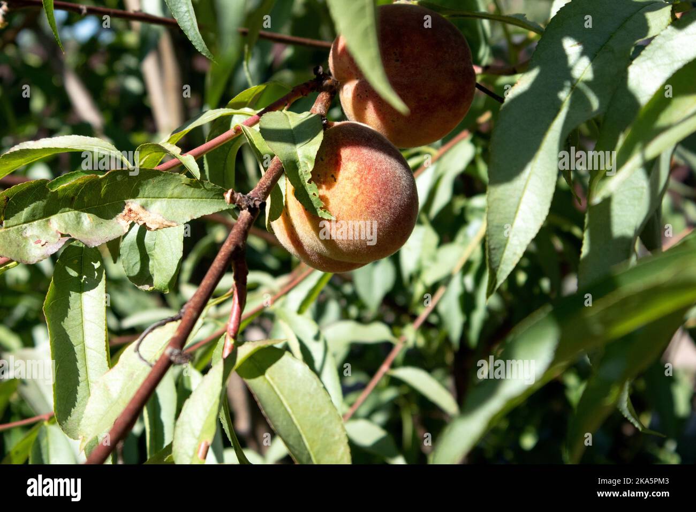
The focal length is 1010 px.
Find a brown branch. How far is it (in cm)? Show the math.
Pixel: (209, 279)
Edge pixels: (100, 463), (323, 76)
Size in pixels = √((323 - 100)² + (463 - 76)²) = 447 px
Actual size ≈ 17.9 cm
Depth = focal length · actual size / size in pixels = 1010 · 17.9 / 447 = 40.4 cm
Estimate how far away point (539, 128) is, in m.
0.42
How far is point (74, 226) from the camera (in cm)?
44.6
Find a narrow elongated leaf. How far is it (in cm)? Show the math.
Pixel: (77, 331)
Edge pixels: (73, 437), (80, 243)
Size in pixels = √((80 - 73)² + (437 - 243)²) = 194 px
Actual size ≈ 9.1 cm
Depth = focal length · actual size / size in pixels = 1010 · 9.1 / 194 = 47.4 cm
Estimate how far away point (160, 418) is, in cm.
57.9
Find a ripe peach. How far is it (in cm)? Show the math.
Pixel: (352, 202)
Edge pixels: (315, 268), (388, 141)
Size in pixels = √((388 - 315)² + (268 - 141)²) = 146 px
Actual size ≈ 6.6 cm
Depth = focal length · actual size / size in pixels = 1010 · 6.6 / 146 = 45.7 cm
